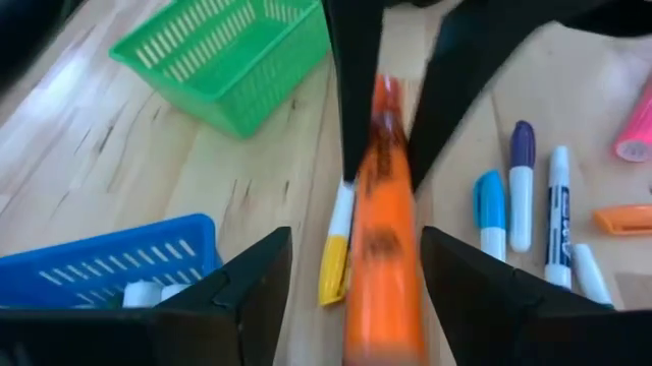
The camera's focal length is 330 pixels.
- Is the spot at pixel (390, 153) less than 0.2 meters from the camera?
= yep
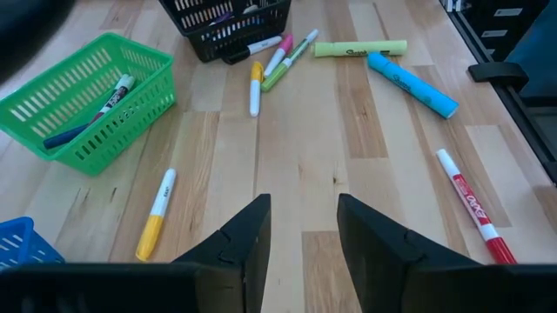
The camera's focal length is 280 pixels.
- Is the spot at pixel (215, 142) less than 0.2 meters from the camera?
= nope
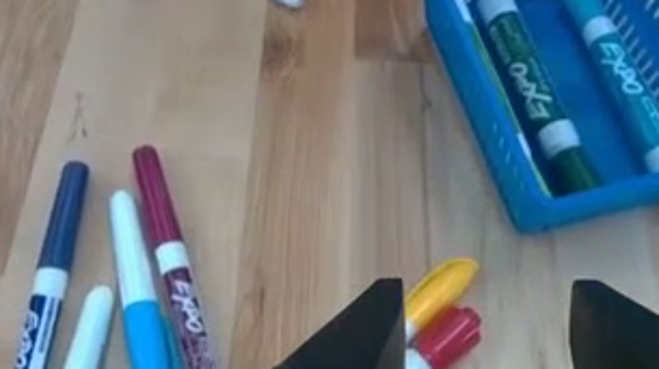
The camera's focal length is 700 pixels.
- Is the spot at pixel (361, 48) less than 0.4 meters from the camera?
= yep
